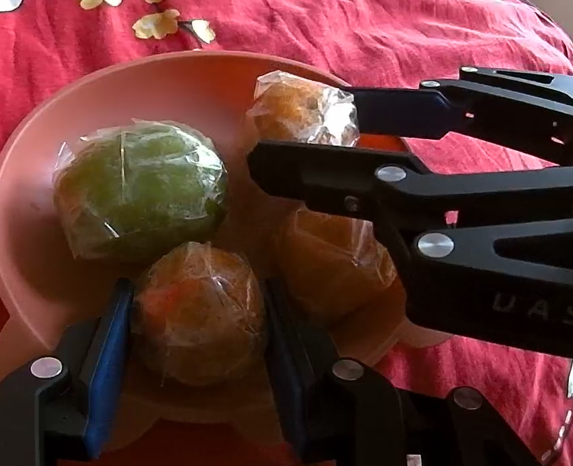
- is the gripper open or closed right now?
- the gripper is open.
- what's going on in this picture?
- black gripper fingers are reaching over a pinkish bowl of plastic-wrapped round items, set on a red cloth with a floral pattern.
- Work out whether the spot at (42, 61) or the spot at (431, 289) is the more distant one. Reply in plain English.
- It would be the spot at (42, 61).
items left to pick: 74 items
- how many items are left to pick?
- there are 74 items left to pick.
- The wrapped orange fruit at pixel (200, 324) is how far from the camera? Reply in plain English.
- Its depth is about 9.3 cm.
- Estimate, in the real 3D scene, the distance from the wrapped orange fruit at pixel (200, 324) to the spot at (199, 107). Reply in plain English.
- About 9.6 cm apart.
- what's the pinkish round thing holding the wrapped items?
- it's a bowl.
